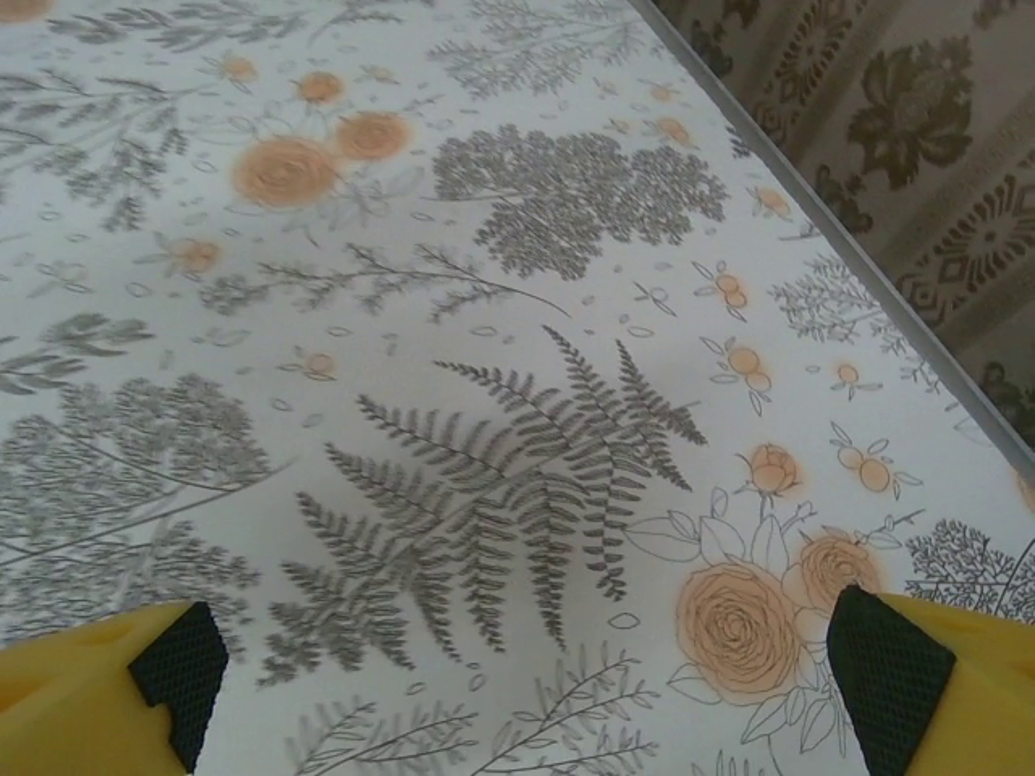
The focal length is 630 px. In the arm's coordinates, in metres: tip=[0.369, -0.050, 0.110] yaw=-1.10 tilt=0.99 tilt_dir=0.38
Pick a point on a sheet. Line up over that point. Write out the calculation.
Sheet: pixel (429, 348)
Where the gripper would land: (485, 693)
Gap right in the image ≈ -0.021 m
Gap up in the image ≈ 0.112 m
Image right, in the arm's axes = (cos(yaw), sin(yaw)) = (cos(-1.10), sin(-1.10)) = (0.454, -0.891)
Image up, in the arm's axes = (-sin(yaw), cos(yaw)) = (0.891, 0.454)
Move = gap right × image right + gap up × image up = -0.021 × (0.454, -0.891) + 0.112 × (0.891, 0.454) = (0.090, 0.070) m
New position = tip + move = (0.369, -0.050) + (0.090, 0.070) = (0.459, 0.020) m
Length of the move = √(0.090² + 0.070²) = 0.114 m
Already lined up (within 0.02 m)? 0.114 ≥ 0.02, so no
